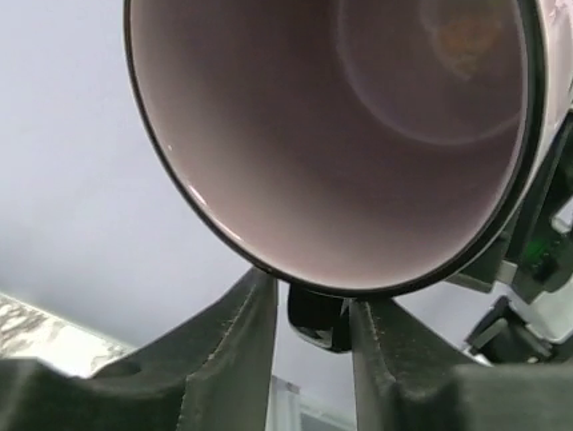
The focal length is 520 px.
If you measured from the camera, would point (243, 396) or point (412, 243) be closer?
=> point (243, 396)
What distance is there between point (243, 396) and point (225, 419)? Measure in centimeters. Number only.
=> 1.5
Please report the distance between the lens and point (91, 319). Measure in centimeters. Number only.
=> 78.5
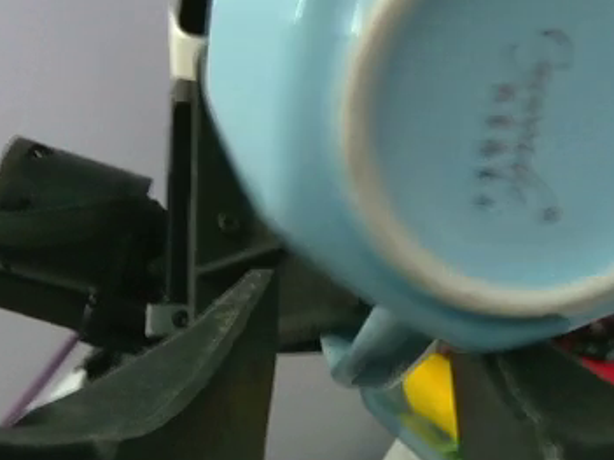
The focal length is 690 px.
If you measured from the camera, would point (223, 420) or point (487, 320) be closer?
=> point (487, 320)
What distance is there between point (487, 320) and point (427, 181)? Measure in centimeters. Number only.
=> 2.0
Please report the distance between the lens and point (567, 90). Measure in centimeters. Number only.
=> 7.3
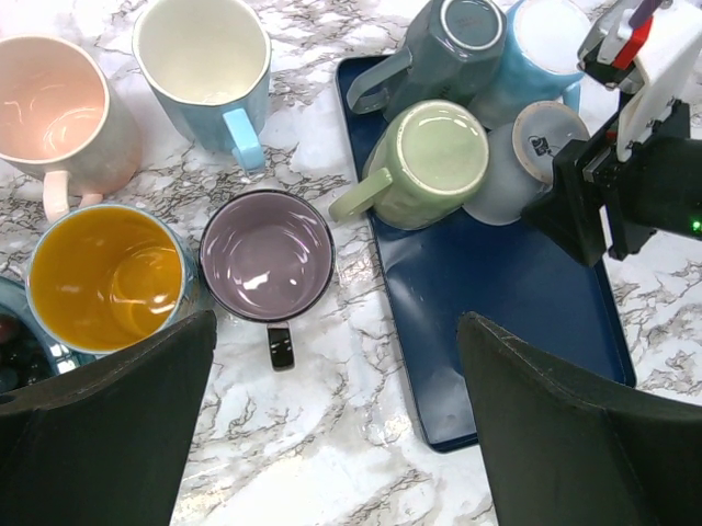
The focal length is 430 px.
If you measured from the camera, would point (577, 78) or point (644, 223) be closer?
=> point (644, 223)
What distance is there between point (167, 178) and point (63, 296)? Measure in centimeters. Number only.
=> 14.7
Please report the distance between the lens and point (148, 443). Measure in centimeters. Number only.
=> 10.1
